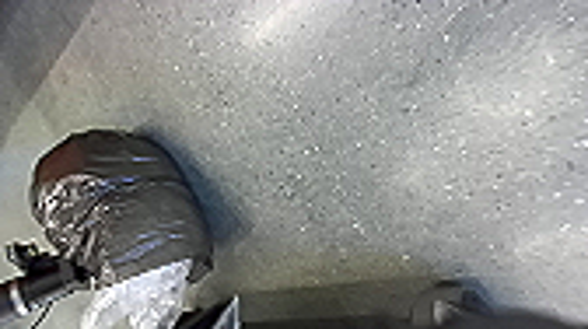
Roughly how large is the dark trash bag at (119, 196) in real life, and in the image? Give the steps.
True span ~ 23.5 cm
Endpoints: (115, 133), (126, 279)
Span in pixels = sqrt((126 - 115)**2 + (279 - 133)**2) = 146 px
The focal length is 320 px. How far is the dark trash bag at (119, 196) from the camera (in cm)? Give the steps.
Depth = focal length * true span / span in pixels = 320 * 23.5 / 146 = 51.5 cm
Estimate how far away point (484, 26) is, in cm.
29.6
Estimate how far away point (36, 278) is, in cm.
49.7
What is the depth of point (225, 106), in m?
0.479
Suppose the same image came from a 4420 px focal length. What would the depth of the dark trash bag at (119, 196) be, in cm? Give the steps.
Depth = focal length * true span / span in pixels = 4420 * 23.5 / 146 = 711.4 cm
